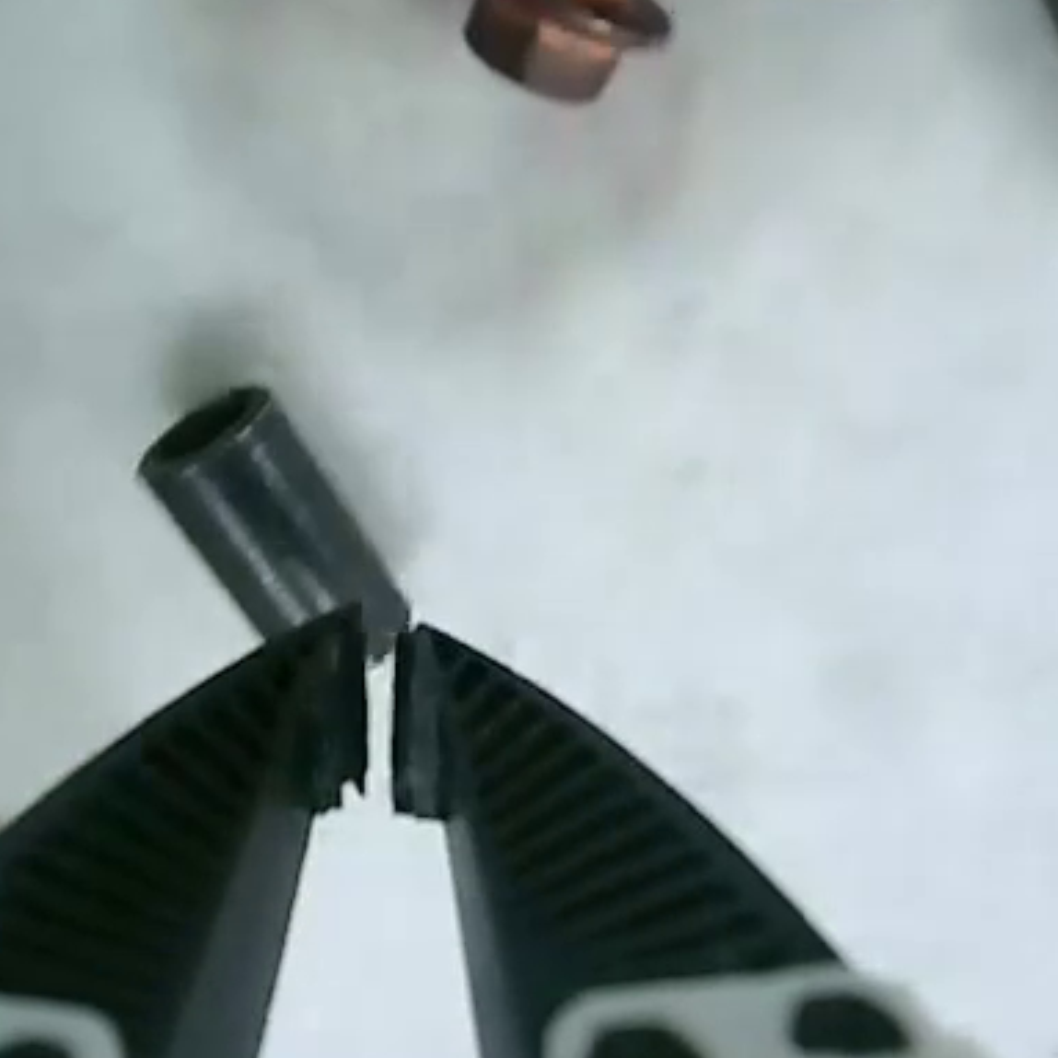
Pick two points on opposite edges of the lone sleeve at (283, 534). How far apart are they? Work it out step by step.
Actual size ≈ 1.7 cm
Edge pixels: (219, 577), (339, 497)
Size in pixels = sqrt((339 - 219)^2 + (577 - 497)^2) = 144 px
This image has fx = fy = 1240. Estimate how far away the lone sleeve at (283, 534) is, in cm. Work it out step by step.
Distance from the camera = focal length * actual size / size in pixels = 1240 * 1.7 / 144 = 14.6 cm
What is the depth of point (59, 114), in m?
0.140
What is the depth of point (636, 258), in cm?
14.2
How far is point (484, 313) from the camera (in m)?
0.147
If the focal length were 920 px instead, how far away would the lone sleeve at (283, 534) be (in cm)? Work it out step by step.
Distance from the camera = focal length * actual size / size in pixels = 920 * 1.7 / 144 = 10.9 cm
